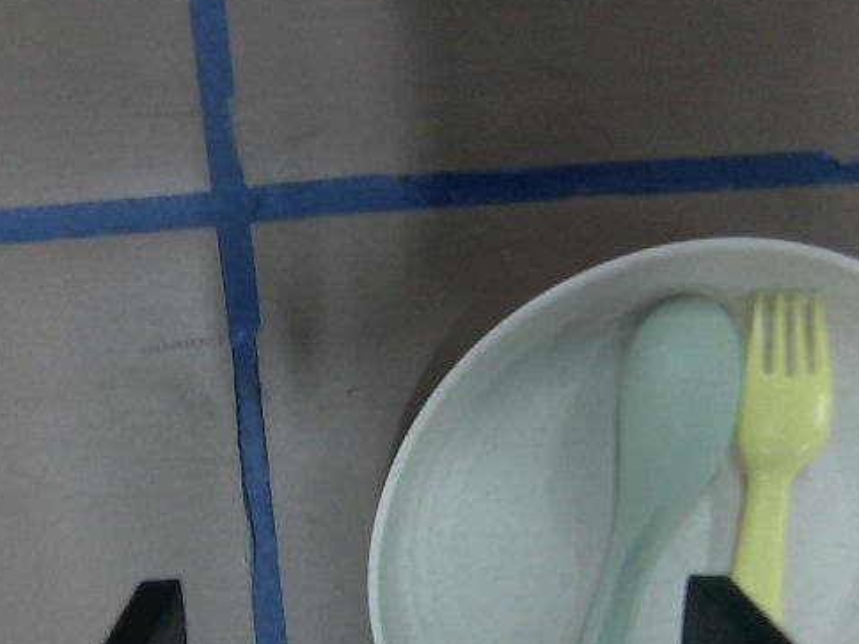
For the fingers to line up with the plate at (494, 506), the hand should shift 0.025 metres right.
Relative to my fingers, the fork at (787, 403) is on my right.
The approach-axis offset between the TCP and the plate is 0.104 metres.
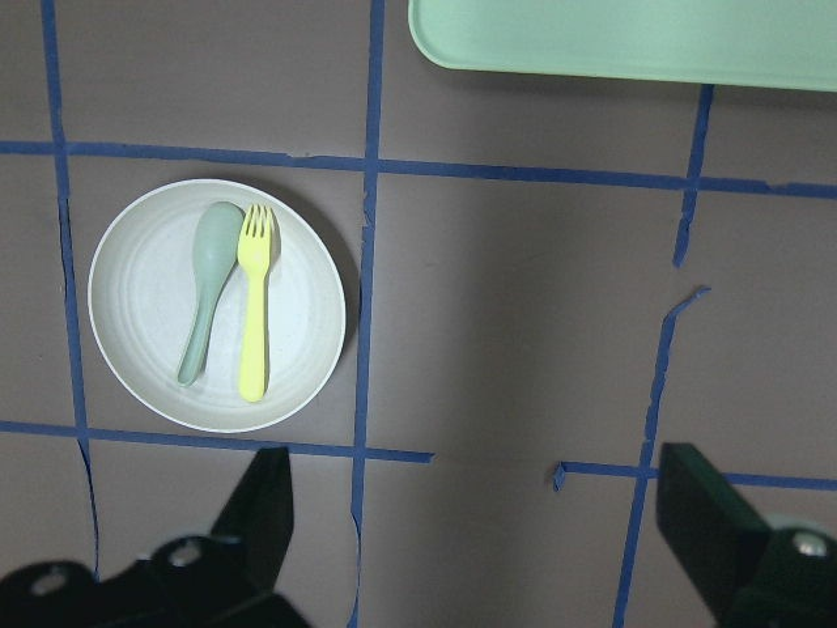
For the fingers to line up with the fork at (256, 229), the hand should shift 0.146 metres left.
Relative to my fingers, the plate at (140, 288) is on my left.
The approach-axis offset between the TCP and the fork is 0.306 metres.
